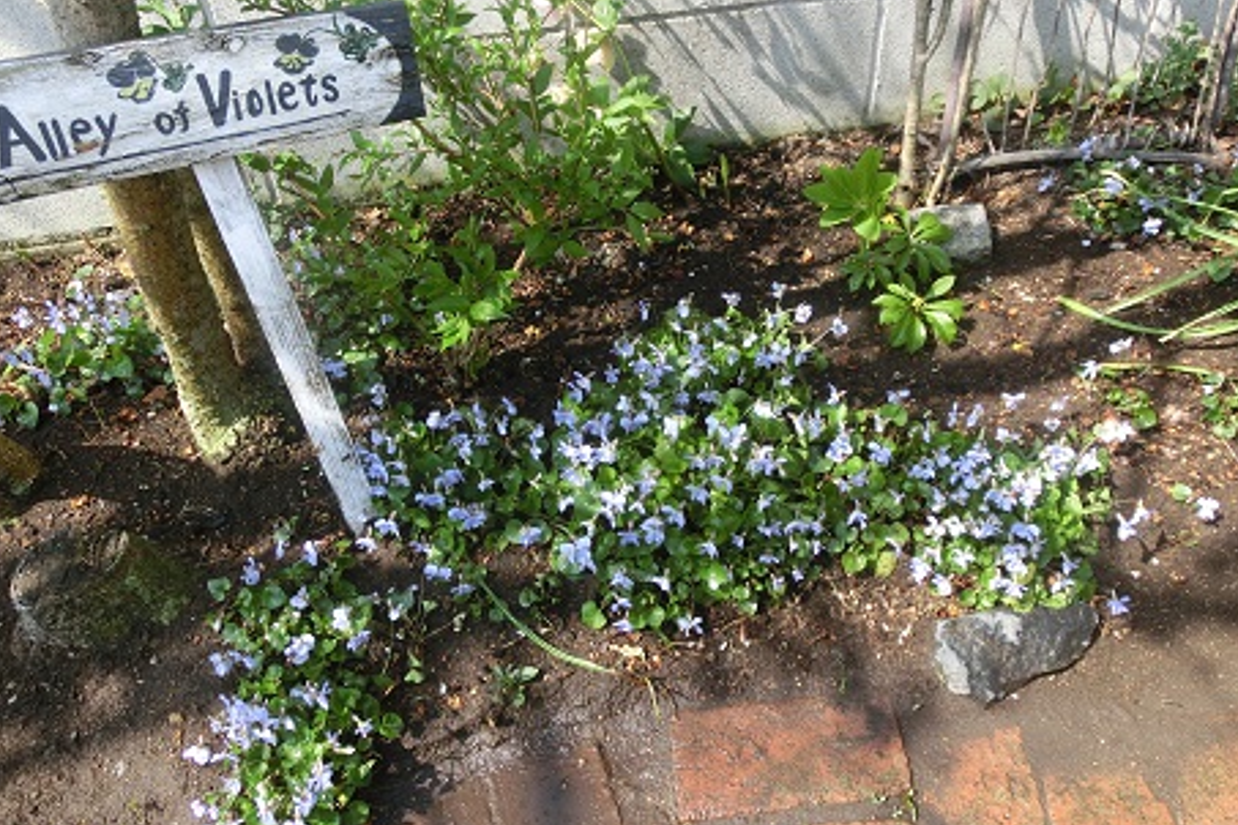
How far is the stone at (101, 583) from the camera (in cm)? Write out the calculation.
Endpoints: (8, 595), (195, 582)
Real span ≈ 18.2 cm
Apparent span = sqrt((195 - 8)^2 + (595 - 582)^2) = 187 px
Focal length ≈ 1000 px
Depth = focal length * real span / apparent span = 1000 * 18.2 / 187 = 97.3 cm
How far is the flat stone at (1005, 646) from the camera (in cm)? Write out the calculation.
Endpoints: (933, 648), (1098, 631)
Real span ≈ 15.6 cm
Apparent span = sqrt((1098 - 933)^2 + (648 - 631)^2) = 166 px
Depth = focal length * real span / apparent span = 1000 * 15.6 / 166 = 94.0 cm
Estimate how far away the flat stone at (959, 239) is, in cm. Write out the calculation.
Endpoints: (916, 210), (987, 211)
Real span ≈ 8.8 cm
Apparent span = sqrt((987 - 916)^2 + (211 - 210)^2) = 71 px
Depth = focal length * real span / apparent span = 1000 * 8.8 / 71 = 123.9 cm
